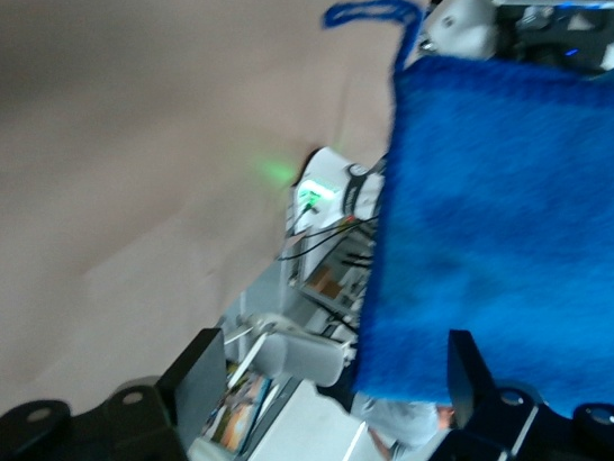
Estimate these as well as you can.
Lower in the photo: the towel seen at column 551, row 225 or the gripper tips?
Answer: the gripper tips
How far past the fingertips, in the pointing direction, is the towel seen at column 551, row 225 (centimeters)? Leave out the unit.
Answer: 1.3
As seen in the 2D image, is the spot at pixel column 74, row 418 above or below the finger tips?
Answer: below
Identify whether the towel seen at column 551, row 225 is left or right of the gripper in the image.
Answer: right
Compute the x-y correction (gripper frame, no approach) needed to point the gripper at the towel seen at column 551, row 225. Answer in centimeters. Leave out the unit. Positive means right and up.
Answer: [8.5, 5.0]
